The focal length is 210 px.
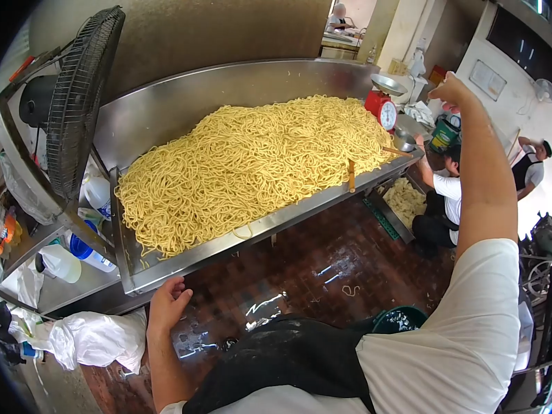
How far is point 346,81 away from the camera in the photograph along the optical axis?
1144 mm

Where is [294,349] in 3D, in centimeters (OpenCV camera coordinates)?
(2.4, 21.7, 27.0)

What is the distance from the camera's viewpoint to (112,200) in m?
0.698

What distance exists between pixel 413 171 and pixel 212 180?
2.388 meters

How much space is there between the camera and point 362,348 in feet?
0.702

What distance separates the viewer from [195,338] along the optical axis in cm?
110.9

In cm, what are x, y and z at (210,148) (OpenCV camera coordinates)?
(-24.8, -21.8, 74.8)

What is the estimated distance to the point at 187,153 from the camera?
2.380 feet

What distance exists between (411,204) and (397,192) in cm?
18.4

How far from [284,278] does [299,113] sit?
105.8cm

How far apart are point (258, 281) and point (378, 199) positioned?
129.3 cm

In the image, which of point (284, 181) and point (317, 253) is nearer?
point (284, 181)

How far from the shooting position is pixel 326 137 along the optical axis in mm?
927

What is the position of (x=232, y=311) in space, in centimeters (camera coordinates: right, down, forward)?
(-29.7, 68.7, 127.2)

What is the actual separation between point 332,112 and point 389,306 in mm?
1407

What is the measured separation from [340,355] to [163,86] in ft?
3.638

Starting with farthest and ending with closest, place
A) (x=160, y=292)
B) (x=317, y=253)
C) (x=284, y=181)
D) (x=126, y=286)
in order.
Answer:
(x=317, y=253), (x=284, y=181), (x=126, y=286), (x=160, y=292)

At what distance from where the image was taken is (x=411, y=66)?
4.230 ft

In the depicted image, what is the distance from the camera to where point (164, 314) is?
0.352 m

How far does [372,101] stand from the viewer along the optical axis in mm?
1128

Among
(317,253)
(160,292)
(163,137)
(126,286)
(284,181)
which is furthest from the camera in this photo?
(317,253)

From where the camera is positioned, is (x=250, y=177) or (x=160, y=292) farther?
(x=250, y=177)

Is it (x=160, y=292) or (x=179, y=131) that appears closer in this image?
(x=160, y=292)
